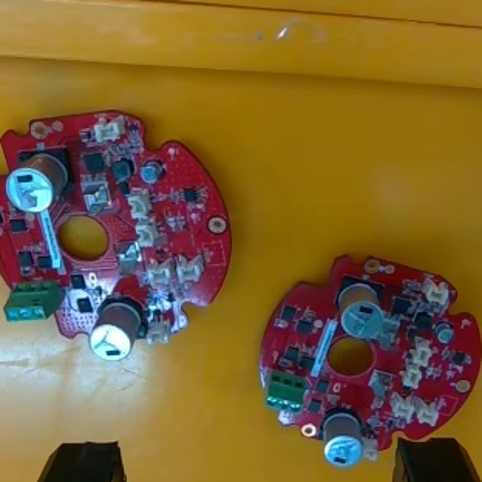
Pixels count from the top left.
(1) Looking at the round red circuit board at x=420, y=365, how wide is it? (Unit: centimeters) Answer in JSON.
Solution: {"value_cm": 9.1}
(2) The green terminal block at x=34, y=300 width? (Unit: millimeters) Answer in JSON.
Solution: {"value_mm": 19}
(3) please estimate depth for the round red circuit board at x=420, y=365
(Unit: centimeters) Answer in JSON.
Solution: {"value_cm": 24.9}
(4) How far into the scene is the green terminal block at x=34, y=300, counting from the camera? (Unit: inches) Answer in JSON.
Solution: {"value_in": 8.7}
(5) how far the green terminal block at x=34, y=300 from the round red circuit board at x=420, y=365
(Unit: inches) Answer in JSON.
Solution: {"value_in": 6.1}
